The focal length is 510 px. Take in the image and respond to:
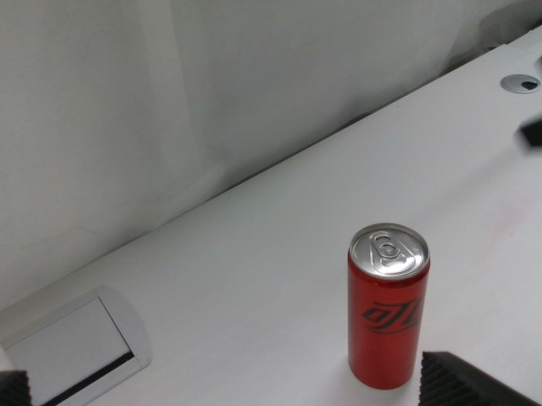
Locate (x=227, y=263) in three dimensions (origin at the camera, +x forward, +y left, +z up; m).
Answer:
(0.533, 0.046, -0.063)

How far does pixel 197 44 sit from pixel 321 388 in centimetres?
34.4

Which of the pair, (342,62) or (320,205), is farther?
(342,62)

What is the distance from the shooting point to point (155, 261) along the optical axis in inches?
21.63

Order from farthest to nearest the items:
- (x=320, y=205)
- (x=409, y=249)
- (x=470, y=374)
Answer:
(x=320, y=205), (x=409, y=249), (x=470, y=374)

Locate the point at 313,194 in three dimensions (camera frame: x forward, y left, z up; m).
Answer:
(0.579, -0.048, 0.010)

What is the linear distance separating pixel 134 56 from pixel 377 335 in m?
0.326

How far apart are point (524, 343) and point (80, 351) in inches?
15.47

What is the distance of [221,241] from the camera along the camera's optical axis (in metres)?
0.552

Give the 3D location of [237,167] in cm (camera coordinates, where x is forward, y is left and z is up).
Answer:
(64.6, 4.2, 4.5)

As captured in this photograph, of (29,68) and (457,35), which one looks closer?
(29,68)

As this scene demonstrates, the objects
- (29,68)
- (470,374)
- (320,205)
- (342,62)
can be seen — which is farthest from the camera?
(342,62)

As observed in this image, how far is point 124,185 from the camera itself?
1.794 feet

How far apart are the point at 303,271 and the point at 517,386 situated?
205 millimetres

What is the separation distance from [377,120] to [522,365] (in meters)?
0.340

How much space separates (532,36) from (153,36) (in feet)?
2.074

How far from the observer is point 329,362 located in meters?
0.440

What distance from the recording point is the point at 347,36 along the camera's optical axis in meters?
0.650

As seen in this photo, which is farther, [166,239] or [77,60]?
[166,239]

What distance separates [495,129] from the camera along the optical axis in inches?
24.35

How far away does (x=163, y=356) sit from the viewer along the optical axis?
1.536 feet

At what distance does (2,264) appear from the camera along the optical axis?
0.500m

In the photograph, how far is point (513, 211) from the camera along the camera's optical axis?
1.695 feet
